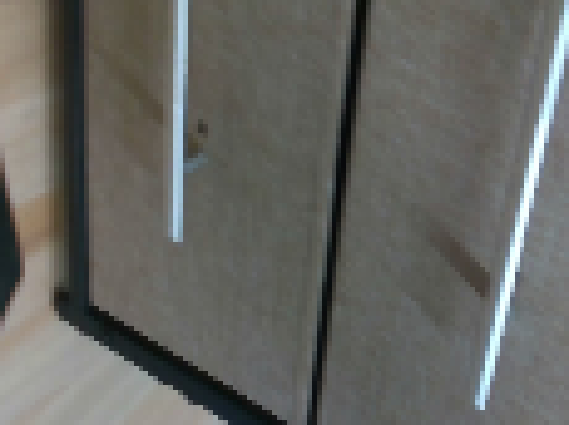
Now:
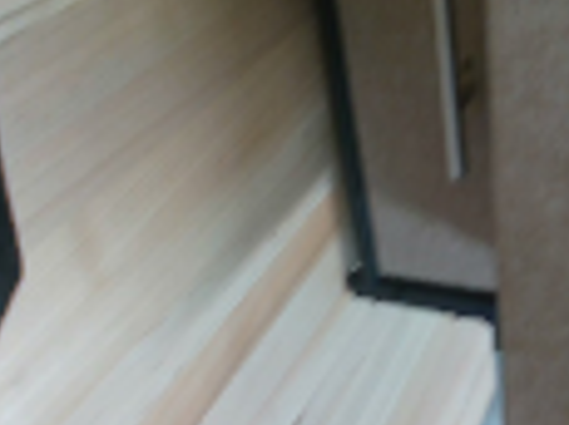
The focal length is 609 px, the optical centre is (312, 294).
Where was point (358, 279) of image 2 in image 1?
[66, 301]
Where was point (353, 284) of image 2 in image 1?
[60, 304]
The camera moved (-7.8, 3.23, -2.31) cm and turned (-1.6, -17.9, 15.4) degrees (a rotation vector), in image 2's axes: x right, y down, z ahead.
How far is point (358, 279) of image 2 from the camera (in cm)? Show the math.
In image 1: (66, 301)
Lens distortion: small
Corrected for the turn = (66, 301) rotated by (1.6, 17.9, -15.4) degrees = (274, 320)
Shift in x = 274 - 358 = -84 px
Pixels from centre = 274 - 312 = -38 px
Depth = (focal length * move right - pixels from centre * move ahead) / shift = (609 * (-7.8) - (-38) * (-2.31)) / (-84) = (-4750.2 - 87.78) / (-84) = -4837.98 / (-84) = 57.6 cm
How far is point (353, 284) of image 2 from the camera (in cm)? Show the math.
In image 1: (60, 304)
Lens distortion: small
Corrected for the turn = (60, 304) rotated by (1.6, 17.9, -15.4) degrees = (270, 324)
Shift in x = 270 - 353 = -83 px
Pixels from centre = 270 - 312 = -42 px
Depth = (focal length * move right - pixels from centre * move ahead) / shift = (609 * (-7.8) - (-42) * (-2.31)) / (-83) = (-4750.2 - 97.02) / (-83) = -4847.22 / (-83) = 58.4 cm
